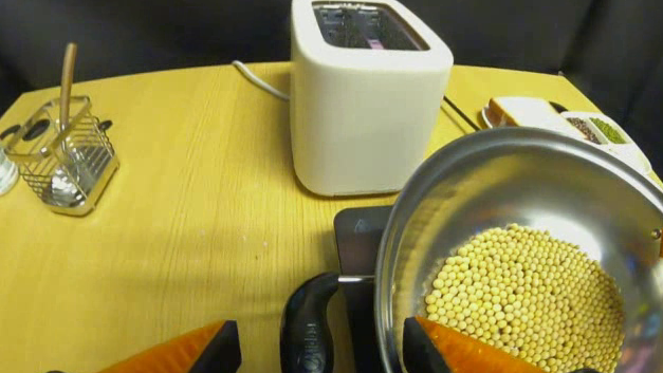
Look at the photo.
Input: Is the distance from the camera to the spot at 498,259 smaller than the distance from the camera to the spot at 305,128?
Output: Yes
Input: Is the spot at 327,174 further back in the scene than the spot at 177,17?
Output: No
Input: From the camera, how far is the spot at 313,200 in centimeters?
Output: Around 33.8 cm
